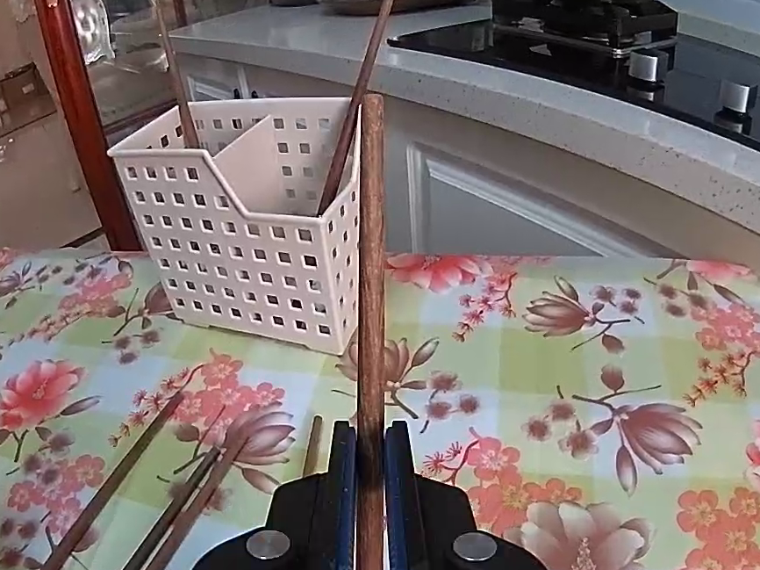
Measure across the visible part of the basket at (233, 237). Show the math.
Actual size ≈ 15.9 cm
Opposite edges: (233, 100), (233, 329)
Size in the image = 329 − 100 = 229 px
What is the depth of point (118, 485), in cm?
28.5
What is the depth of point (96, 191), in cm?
132.6
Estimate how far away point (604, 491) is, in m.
0.255
